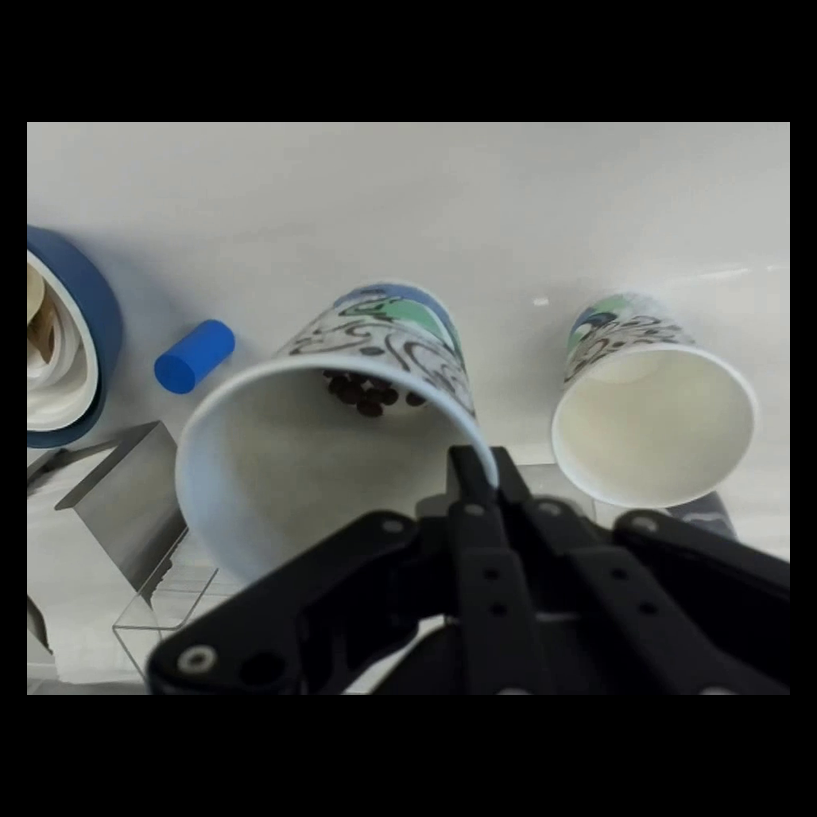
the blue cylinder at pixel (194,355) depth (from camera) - 37.9 centimetres
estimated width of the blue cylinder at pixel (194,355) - 2.8 centimetres
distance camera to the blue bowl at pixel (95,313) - 39.0 centimetres
